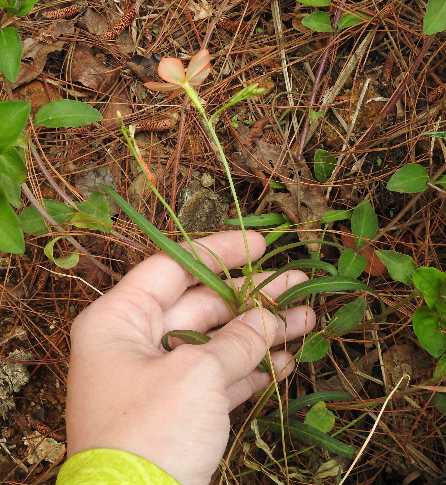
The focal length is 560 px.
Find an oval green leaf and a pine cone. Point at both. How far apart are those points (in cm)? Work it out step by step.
Oval green leaf: at (66, 114), depth ≈ 29.1 cm
Pine cone: at (119, 25), depth ≈ 37.0 cm
Difference across the image ≈ 7.8 cm
Depth difference = 37.0 - 29.1 = 7.9 cm
Total distance = √(difference across the image² + depth difference²) = √(7.8² + 7.9²) = 11.1 cm
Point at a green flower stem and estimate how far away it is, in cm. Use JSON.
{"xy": [225, 162], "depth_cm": 26.2}
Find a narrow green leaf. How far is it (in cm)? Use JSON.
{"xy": [174, 249], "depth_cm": 28.5}
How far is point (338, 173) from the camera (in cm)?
35.7
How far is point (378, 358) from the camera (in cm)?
34.6
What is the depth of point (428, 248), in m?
0.343
